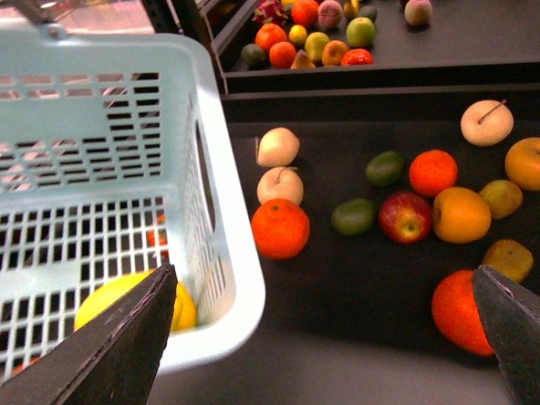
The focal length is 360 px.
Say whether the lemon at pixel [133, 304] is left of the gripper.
Yes
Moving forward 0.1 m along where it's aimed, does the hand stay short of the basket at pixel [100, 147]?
Yes
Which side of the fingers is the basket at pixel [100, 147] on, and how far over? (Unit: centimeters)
20.8 to the left
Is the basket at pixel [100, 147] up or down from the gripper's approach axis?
down
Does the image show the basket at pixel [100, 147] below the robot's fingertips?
No
